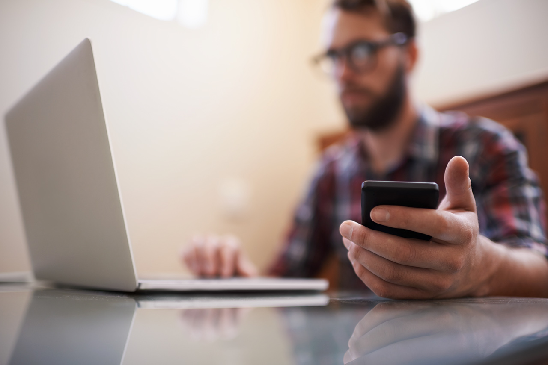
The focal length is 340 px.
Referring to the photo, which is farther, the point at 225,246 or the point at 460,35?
the point at 460,35

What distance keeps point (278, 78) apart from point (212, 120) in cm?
47

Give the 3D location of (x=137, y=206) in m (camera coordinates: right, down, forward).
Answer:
(-0.45, 0.08, 1.10)

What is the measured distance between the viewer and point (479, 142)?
838 millimetres

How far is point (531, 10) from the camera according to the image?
0.71m

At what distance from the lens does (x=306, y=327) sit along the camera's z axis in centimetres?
22

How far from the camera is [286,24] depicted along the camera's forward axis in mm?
1693

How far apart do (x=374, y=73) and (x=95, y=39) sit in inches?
31.5

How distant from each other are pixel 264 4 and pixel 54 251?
1486mm

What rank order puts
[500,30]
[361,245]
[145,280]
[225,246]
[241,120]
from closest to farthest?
[361,245] → [145,280] → [225,246] → [500,30] → [241,120]

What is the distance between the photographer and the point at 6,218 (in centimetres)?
82

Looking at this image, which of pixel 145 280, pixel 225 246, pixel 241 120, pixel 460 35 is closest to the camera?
pixel 145 280

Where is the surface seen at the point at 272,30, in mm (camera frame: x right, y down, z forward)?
(-5, -730, 1632)

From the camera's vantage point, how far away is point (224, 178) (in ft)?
4.56

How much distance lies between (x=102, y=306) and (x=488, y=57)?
4.08ft

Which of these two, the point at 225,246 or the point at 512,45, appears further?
the point at 512,45

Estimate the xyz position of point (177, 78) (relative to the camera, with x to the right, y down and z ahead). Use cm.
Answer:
(-35, -38, 124)

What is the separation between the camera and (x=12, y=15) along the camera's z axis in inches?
30.1

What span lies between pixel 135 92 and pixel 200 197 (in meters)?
0.44

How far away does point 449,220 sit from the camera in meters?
0.27

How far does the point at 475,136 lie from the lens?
0.85m

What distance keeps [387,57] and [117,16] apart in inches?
32.5

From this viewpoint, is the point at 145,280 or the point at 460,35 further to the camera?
the point at 460,35
